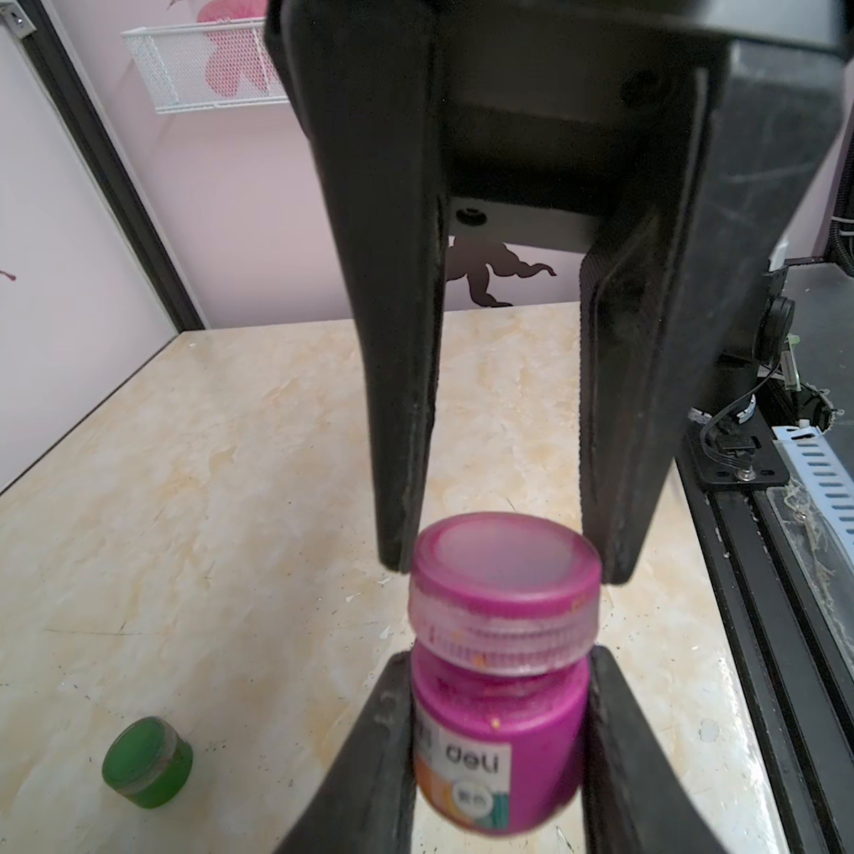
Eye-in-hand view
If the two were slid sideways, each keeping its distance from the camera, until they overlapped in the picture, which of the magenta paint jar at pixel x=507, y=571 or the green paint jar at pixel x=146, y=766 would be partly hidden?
the green paint jar

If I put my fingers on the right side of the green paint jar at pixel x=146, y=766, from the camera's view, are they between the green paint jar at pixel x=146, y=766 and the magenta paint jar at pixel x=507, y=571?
yes

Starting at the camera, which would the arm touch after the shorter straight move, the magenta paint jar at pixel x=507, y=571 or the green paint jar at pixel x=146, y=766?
the magenta paint jar

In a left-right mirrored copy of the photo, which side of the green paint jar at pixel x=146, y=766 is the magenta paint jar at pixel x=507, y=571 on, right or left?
left

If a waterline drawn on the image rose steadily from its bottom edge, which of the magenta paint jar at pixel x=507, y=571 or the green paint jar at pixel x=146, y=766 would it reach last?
the magenta paint jar

